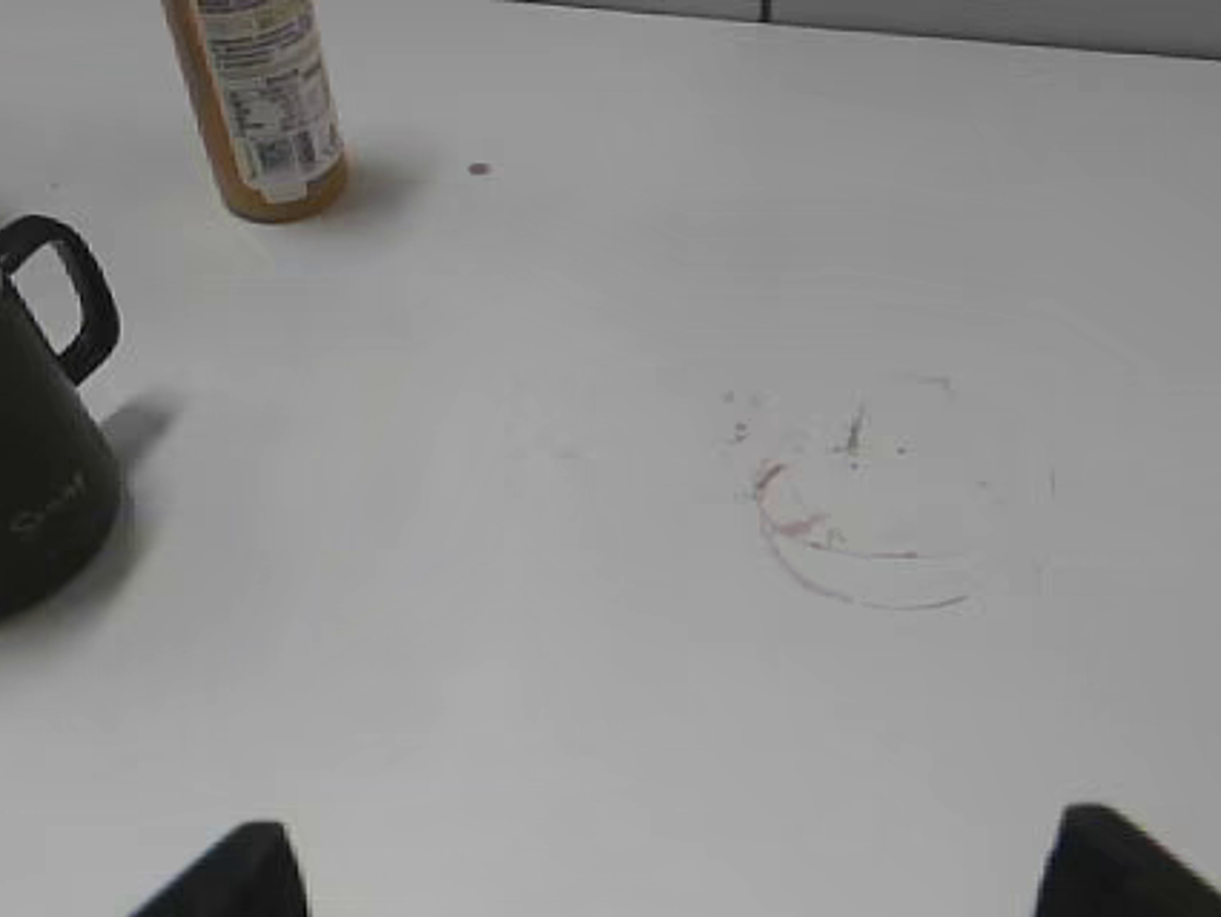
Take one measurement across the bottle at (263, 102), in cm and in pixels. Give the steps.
Physical size ≈ 4.8 cm
Opposite edges: (196, 117), (328, 89)
Size in pixels = √((328 - 196)² + (117 - 89)²) = 135 px
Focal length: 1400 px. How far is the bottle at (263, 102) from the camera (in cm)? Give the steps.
Depth = focal length × physical size / size in pixels = 1400 × 4.8 / 135 = 49.8 cm
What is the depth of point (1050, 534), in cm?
43.3
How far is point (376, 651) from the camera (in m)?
0.41
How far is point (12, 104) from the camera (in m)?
0.60
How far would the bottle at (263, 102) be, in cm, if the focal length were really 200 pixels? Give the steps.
Depth = focal length × physical size / size in pixels = 200 × 4.8 / 135 = 7.1 cm
